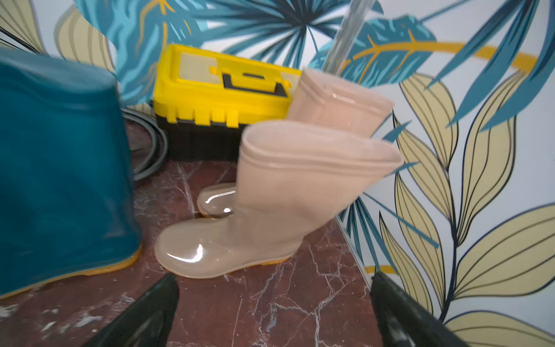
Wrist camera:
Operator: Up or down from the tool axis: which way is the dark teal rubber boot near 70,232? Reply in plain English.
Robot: To aim directly at the dark teal rubber boot near 70,232, the end effector must shift, in its own frame, down.
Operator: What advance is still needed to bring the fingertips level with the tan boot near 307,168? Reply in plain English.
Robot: The tan boot near 307,168: 9.3 cm.
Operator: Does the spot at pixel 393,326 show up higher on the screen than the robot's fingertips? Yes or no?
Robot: No.
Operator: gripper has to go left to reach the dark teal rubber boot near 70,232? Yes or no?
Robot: yes
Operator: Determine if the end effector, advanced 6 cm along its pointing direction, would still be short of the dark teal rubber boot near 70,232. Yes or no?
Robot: yes
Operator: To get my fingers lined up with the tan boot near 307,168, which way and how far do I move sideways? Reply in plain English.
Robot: 2.9 cm right to line up with the tan boot near 307,168.
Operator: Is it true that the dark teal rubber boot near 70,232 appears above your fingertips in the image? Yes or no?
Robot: Yes.
